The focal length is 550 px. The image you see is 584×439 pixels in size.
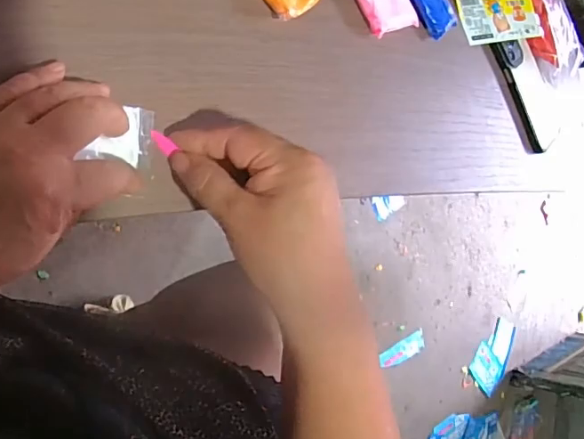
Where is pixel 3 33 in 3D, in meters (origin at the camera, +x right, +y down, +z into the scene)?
(-0.157, -0.116, 0.275)

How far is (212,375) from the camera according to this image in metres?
0.47

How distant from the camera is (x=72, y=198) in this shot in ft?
0.79

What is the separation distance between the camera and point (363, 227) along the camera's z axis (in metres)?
1.30

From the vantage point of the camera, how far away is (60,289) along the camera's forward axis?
0.89m

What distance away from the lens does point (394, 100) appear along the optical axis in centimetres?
45.9

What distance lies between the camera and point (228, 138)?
31.0cm

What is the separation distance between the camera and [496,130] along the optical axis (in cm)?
55.4

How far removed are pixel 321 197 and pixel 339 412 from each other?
11.9cm

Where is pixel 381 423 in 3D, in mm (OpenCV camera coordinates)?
(59, 116, 310)

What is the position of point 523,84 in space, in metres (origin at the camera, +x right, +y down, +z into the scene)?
(0.276, -0.159, 0.580)

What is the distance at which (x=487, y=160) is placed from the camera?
21.27 inches

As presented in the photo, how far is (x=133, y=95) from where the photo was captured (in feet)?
1.04
